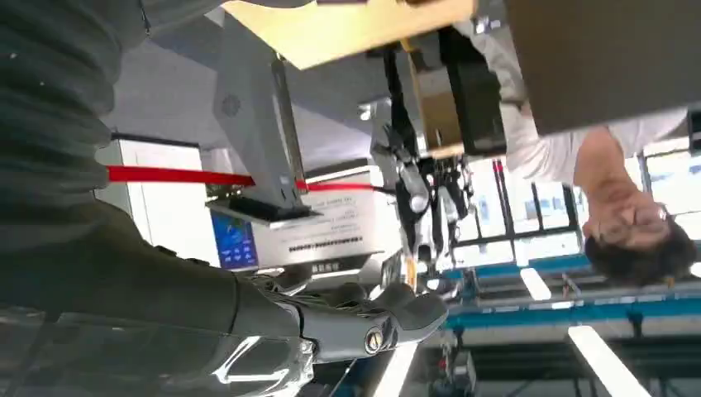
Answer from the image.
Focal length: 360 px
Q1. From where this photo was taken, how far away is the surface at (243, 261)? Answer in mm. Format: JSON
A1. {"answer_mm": 7928}

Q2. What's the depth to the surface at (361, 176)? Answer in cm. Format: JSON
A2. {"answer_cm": 700.0}

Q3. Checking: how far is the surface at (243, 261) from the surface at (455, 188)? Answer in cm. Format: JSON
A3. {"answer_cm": 532.2}

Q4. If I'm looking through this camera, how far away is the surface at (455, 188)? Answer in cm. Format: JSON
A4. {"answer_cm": 435.8}

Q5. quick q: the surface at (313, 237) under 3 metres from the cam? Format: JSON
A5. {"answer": false}

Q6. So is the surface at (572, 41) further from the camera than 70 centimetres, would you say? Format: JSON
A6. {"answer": false}

